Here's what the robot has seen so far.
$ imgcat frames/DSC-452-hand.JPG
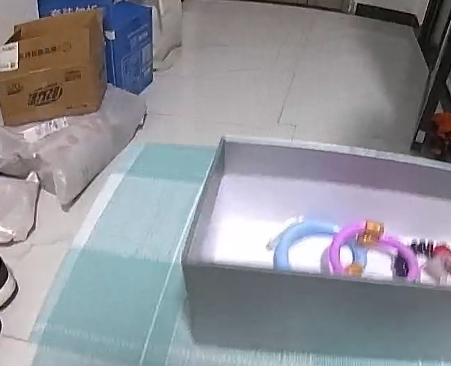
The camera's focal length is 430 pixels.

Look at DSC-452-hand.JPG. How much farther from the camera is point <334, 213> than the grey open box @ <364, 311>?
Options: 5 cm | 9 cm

9 cm

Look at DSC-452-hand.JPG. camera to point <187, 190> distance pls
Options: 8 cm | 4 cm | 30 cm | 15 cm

30 cm

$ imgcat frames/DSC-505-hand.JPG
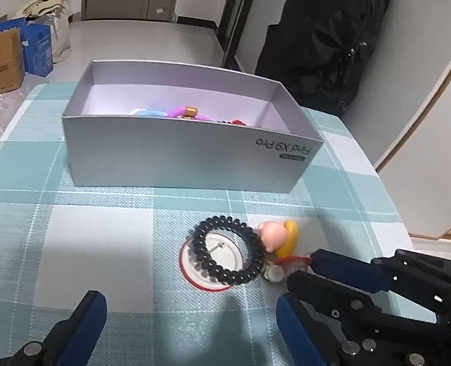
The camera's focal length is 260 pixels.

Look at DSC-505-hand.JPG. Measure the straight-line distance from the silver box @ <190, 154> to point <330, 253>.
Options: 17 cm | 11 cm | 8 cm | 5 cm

11 cm

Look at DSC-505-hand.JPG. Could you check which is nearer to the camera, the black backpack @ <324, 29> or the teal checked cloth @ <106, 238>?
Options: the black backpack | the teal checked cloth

the teal checked cloth

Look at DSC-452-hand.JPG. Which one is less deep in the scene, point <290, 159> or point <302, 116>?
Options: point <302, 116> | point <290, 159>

point <290, 159>

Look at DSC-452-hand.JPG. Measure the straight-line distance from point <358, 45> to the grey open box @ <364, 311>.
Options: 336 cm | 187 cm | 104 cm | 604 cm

187 cm

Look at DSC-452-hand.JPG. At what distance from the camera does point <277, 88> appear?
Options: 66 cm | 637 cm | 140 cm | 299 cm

140 cm

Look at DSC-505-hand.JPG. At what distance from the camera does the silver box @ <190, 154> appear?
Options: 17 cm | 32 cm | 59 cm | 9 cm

17 cm

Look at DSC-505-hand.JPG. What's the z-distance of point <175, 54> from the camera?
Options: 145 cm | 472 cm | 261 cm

145 cm

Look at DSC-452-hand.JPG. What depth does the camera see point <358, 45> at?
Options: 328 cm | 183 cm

183 cm

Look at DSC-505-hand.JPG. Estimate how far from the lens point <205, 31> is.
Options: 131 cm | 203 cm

203 cm

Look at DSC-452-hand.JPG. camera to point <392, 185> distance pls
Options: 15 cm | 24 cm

24 cm

